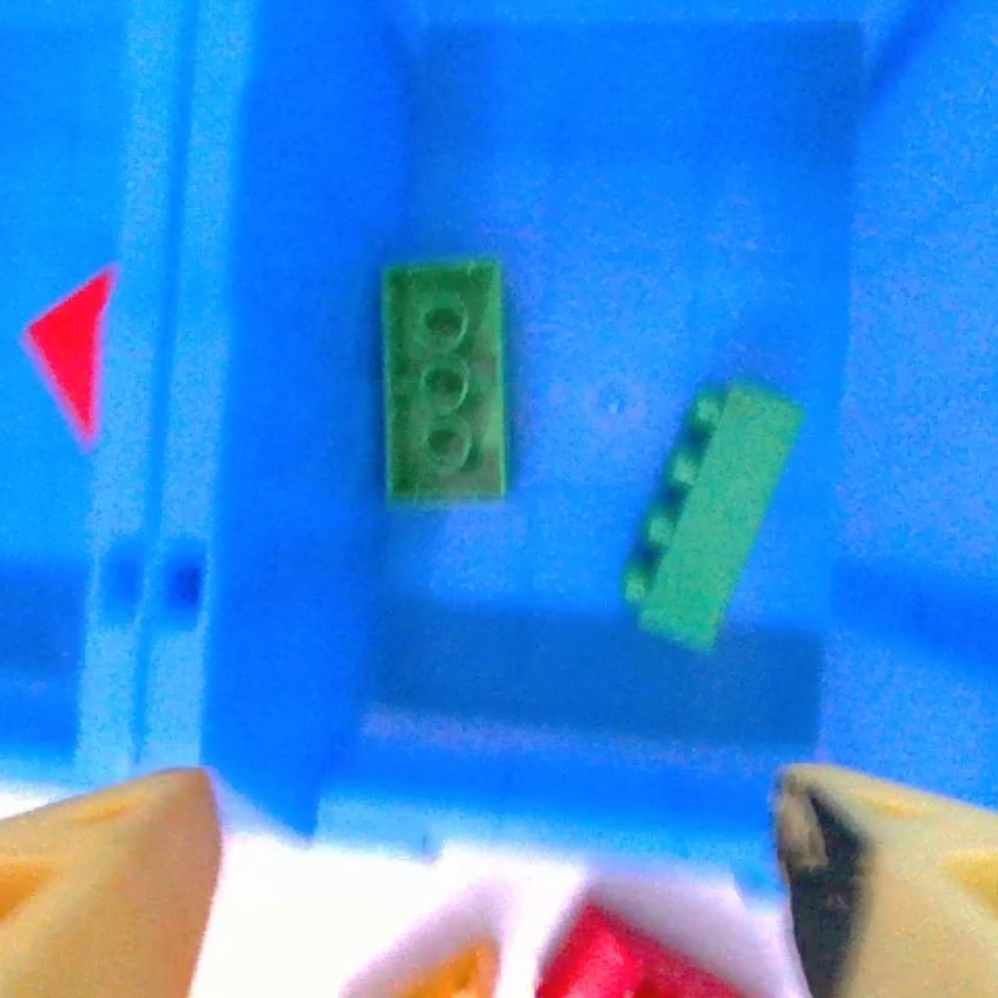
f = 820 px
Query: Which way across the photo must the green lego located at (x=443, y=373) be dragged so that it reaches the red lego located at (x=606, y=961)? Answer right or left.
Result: right
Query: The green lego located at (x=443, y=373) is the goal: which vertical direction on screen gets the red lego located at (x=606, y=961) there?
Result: up
